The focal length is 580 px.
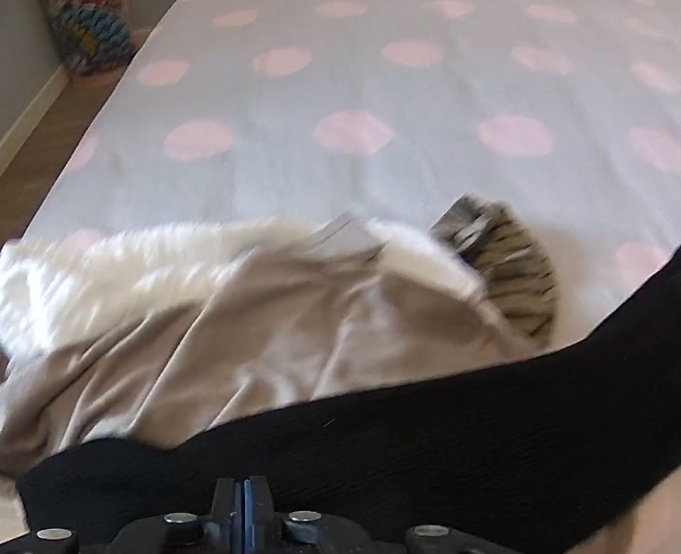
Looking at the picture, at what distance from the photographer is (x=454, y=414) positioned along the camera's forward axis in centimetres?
21.7

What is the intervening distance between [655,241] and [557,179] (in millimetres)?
100

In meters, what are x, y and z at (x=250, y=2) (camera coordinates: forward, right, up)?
(0.821, -0.121, 0.426)

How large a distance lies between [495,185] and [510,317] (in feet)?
0.49

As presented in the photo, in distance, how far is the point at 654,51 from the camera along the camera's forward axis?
0.67 meters

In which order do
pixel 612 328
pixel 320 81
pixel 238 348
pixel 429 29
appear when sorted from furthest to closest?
pixel 429 29, pixel 320 81, pixel 612 328, pixel 238 348

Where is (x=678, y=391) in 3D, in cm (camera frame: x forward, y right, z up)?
(31.2, 21.2, -6.1)

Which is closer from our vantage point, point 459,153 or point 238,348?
point 238,348

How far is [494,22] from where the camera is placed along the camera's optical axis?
70.7 cm

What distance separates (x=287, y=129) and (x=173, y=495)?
41.7 cm

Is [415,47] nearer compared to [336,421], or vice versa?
[336,421]

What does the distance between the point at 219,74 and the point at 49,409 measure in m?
0.52

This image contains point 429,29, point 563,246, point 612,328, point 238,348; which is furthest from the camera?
point 429,29

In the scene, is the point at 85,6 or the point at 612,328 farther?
the point at 85,6

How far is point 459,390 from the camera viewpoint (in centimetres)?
22.4

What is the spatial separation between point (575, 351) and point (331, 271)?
0.14m

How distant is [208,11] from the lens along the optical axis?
815 mm

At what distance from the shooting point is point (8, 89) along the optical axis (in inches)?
57.96

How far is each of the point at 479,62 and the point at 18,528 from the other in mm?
619

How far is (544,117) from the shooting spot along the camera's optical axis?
536mm

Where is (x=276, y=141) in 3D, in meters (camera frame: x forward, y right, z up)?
(0.530, -0.056, 0.127)

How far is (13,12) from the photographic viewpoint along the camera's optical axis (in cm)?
145.9

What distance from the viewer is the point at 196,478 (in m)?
0.19
